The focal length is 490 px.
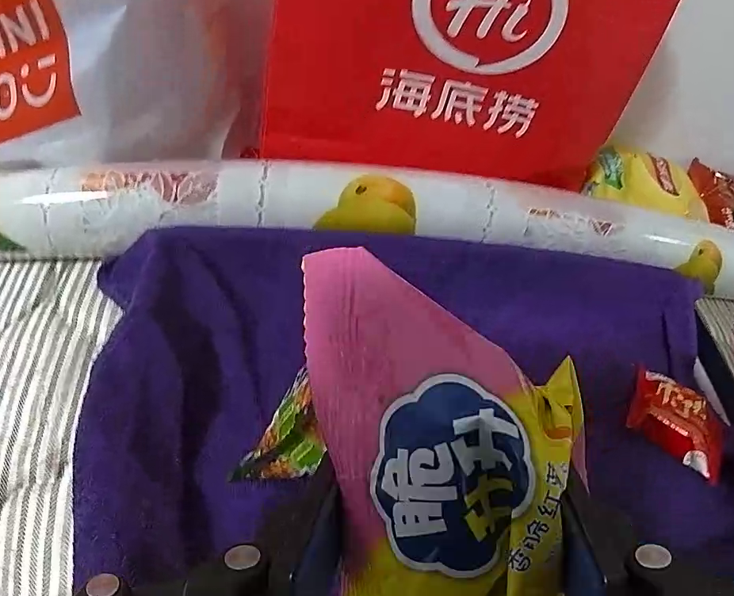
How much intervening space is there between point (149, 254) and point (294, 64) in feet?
0.418

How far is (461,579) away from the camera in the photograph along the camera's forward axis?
7.8 centimetres

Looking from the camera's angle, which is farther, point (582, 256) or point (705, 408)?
point (582, 256)

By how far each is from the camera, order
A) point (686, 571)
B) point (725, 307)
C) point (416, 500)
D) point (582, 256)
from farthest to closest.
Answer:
1. point (725, 307)
2. point (582, 256)
3. point (416, 500)
4. point (686, 571)

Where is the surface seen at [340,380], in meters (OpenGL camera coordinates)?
(-0.005, -0.016, -0.095)

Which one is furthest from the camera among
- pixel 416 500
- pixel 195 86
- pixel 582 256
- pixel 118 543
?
pixel 582 256

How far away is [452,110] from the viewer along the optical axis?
0.272 m

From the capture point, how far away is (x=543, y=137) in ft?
0.930

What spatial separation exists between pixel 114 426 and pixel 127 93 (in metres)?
0.169

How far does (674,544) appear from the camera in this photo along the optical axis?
18.6 centimetres

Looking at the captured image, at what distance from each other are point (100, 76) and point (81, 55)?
1.7cm

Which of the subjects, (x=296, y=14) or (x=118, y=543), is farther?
(x=296, y=14)

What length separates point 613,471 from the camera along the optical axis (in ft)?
0.697

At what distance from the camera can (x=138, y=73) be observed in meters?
0.217

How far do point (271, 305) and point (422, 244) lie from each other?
3.38 inches

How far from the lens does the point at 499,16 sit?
22.4 cm

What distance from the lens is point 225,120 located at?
0.947ft

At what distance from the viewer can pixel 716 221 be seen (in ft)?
1.253

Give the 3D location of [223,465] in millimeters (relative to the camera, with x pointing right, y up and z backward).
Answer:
(-61, -67, -188)

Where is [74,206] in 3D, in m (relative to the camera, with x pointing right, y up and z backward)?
(-0.156, 0.050, -0.221)

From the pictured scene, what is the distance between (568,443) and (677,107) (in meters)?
0.446

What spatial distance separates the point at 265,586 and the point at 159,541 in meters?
0.102

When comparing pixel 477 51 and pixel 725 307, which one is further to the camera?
pixel 725 307
